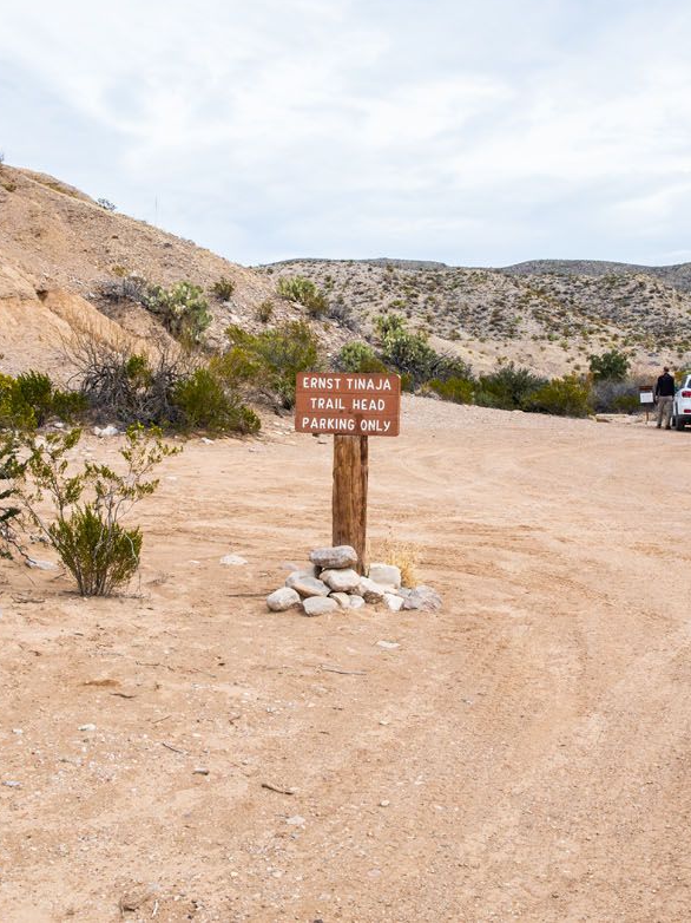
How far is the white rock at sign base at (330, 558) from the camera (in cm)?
658.2
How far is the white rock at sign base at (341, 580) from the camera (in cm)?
643.0
